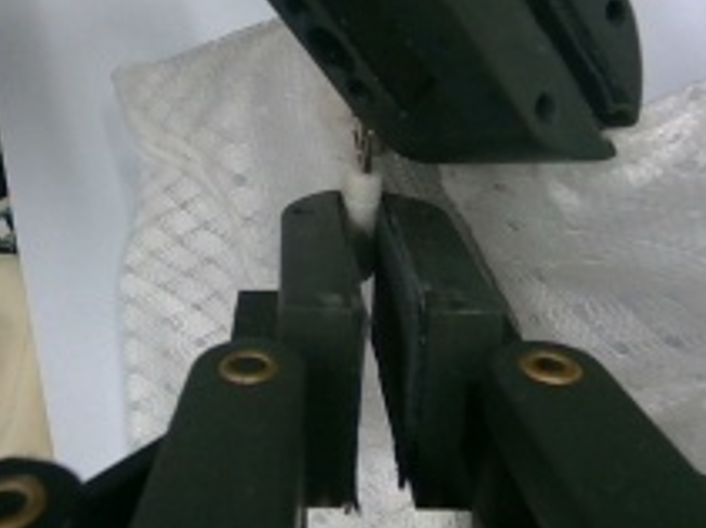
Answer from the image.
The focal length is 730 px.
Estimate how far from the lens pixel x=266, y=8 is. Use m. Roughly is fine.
around 0.17 m

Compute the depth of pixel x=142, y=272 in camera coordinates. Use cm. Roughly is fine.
around 15 cm

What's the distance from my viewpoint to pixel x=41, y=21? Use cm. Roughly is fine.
around 17 cm

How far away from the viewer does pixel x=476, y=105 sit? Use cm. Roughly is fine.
around 7 cm

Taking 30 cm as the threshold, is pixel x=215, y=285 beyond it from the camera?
no

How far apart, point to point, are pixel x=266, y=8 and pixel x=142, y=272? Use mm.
around 68 mm

